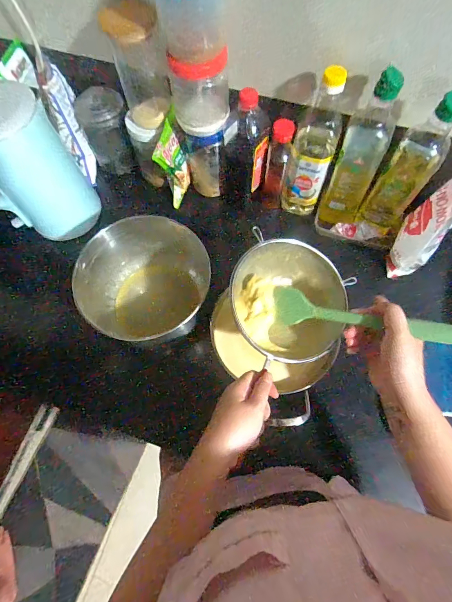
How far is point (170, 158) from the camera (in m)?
0.646
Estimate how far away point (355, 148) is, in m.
0.524
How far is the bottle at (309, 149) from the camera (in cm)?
59.5
